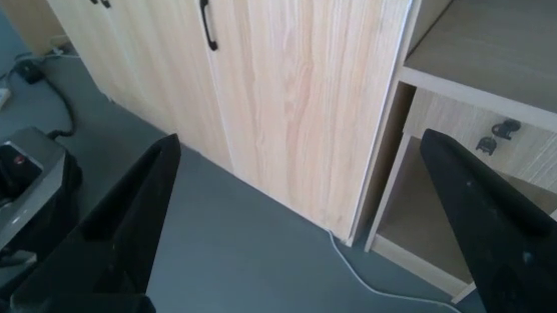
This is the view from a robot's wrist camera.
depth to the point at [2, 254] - 860 mm
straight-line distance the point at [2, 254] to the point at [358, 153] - 962 mm
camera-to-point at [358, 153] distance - 708 mm
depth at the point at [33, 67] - 1540 mm
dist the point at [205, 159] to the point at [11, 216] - 606 mm
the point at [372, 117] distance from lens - 620 mm
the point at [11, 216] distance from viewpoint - 911 mm
